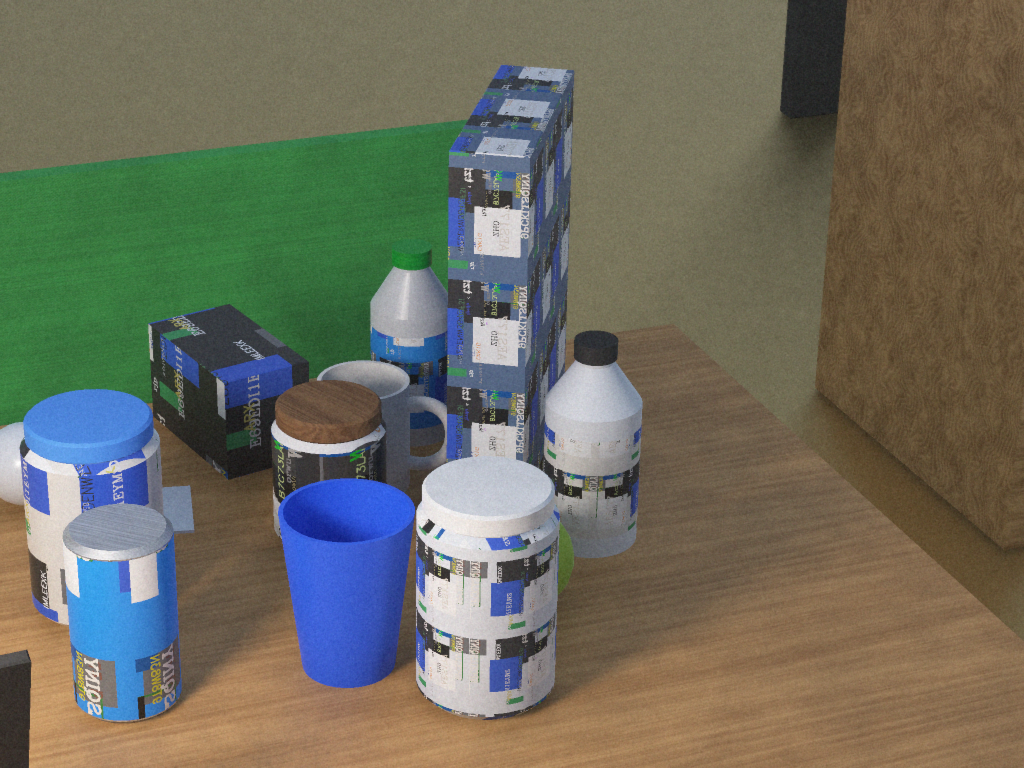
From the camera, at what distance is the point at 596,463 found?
5.181 feet

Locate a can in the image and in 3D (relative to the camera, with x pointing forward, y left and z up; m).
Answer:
(122, 612), at (1.380, 0.232, -0.136)

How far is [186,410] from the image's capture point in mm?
1737

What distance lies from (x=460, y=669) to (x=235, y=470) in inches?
14.08

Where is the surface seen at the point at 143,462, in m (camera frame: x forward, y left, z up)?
(1.478, 0.235, -0.050)

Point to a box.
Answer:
[508, 263]

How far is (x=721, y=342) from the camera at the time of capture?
3.917 metres

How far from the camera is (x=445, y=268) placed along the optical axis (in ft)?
7.097

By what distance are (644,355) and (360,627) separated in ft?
1.797

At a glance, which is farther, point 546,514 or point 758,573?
point 758,573

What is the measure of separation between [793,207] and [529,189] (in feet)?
9.960

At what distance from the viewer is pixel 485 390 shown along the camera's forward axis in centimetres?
157.4

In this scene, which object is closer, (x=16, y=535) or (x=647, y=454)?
(x=16, y=535)

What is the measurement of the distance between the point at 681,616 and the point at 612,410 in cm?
14.6

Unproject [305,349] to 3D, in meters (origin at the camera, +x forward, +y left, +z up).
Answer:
(2.143, 0.191, 0.032)

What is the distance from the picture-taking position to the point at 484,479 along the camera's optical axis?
1.408 metres

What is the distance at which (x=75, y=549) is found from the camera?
1372 millimetres

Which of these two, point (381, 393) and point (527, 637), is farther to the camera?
point (381, 393)

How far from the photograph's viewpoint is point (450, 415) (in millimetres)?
1587
